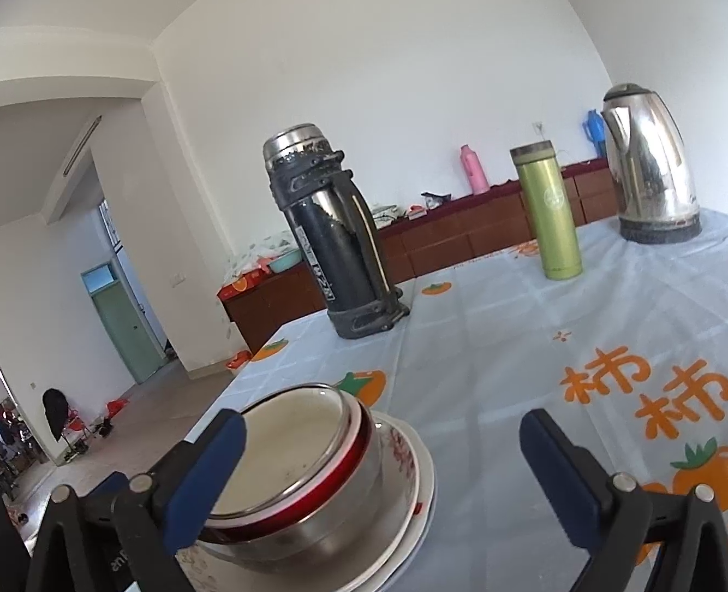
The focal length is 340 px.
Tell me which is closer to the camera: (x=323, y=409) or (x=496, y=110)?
(x=323, y=409)

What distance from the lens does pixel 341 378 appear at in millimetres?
404

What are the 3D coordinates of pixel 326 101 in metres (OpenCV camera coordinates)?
(-0.307, -1.529, 2.300)

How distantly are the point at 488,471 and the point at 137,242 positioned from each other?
13.698 ft

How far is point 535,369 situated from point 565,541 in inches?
6.55

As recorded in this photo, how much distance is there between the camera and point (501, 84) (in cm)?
194.1

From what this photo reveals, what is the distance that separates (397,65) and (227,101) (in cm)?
151.7

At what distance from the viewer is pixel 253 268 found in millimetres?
2578

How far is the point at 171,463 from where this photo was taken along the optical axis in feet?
0.24

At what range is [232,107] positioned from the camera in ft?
8.12

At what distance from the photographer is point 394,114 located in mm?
2227

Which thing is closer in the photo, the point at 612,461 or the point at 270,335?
the point at 612,461

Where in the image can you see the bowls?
(292,435)

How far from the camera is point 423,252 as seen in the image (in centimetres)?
215.9

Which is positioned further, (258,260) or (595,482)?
(258,260)

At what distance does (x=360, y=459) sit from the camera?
0.14 meters

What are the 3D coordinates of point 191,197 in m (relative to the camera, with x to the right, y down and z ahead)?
(-1.662, -0.966, 2.831)

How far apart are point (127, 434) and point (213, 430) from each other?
417.2cm
